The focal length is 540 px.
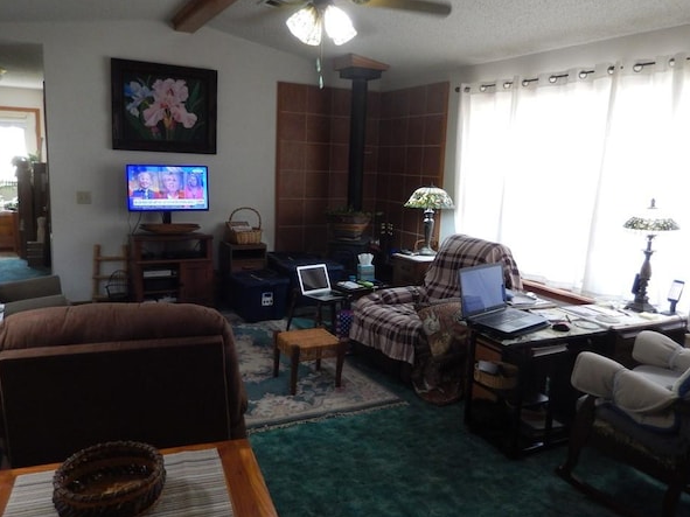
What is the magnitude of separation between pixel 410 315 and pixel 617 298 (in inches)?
53.0

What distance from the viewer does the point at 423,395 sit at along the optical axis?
3304 mm

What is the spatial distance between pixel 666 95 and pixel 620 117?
289 millimetres

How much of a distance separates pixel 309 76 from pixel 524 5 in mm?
2806

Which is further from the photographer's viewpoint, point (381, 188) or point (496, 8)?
point (381, 188)

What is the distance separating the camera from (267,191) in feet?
18.3

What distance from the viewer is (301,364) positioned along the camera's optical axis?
3.77m

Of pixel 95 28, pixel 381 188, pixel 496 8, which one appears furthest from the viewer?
pixel 381 188

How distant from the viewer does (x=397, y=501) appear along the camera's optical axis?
229 cm

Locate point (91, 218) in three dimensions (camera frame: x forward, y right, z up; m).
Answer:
(4.89, -2.27, 0.36)

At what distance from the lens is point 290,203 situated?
5668mm

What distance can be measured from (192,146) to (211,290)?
137 centimetres

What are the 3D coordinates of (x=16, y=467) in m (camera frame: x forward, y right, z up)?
(1.70, -1.03, -0.65)

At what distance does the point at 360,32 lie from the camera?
4.23 m

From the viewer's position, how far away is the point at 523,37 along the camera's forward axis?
3739 millimetres

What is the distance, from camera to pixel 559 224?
3.83 meters

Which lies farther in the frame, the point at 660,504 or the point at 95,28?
the point at 95,28

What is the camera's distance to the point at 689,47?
304 cm

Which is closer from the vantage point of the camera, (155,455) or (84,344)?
(155,455)

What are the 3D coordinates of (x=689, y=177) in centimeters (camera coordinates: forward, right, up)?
(305, 197, 46)

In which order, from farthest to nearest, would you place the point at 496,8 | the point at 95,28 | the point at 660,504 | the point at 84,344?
1. the point at 95,28
2. the point at 496,8
3. the point at 660,504
4. the point at 84,344

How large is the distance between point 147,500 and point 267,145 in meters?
4.59

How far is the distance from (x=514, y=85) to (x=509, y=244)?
1215 millimetres
